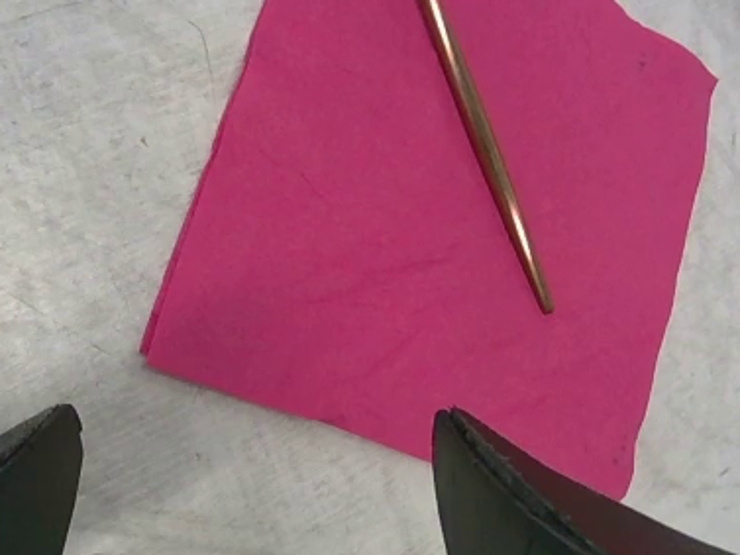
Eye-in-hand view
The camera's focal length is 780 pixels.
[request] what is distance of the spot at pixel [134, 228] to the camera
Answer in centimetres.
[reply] Roughly 23.1 cm from the viewpoint.
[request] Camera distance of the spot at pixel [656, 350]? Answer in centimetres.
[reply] It's roughly 32.7 cm from the lens.
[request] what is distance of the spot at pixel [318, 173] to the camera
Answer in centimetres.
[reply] About 26.2 cm from the camera.
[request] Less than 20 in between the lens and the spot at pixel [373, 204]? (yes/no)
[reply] Yes
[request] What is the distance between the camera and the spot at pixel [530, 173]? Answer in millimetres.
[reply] The camera is 304 mm from the spot at pixel [530, 173].
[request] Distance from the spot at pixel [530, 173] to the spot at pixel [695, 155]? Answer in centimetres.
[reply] I get 9.2 cm.
